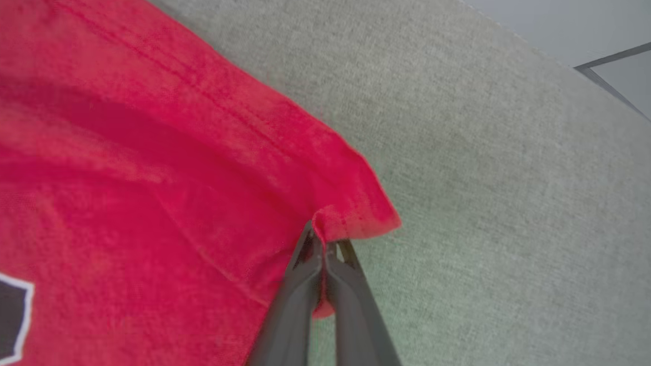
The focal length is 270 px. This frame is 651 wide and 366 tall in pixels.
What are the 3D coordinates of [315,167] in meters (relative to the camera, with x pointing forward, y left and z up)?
(0.109, 0.004, 0.006)

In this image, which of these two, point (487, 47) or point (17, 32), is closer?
point (17, 32)

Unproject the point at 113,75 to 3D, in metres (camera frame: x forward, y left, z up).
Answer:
(0.095, 0.077, 0.039)

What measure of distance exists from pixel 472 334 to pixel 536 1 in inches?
13.95

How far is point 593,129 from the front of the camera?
0.134m

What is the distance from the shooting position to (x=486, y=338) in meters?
0.124

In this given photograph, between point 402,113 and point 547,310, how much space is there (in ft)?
0.377

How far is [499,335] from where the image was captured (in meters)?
0.124

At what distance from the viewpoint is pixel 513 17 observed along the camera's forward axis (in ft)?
1.051

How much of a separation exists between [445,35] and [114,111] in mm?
139

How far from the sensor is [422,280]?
11.9 centimetres

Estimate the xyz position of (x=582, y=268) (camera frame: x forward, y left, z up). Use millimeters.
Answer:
(131, -125, -42)

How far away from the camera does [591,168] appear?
133 mm

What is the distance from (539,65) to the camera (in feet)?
0.423

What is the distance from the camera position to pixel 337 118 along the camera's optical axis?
0.114m

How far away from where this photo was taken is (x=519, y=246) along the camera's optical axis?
0.125 metres

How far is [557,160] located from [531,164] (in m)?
0.015

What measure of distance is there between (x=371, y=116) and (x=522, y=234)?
0.088 metres

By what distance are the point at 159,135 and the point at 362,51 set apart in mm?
88
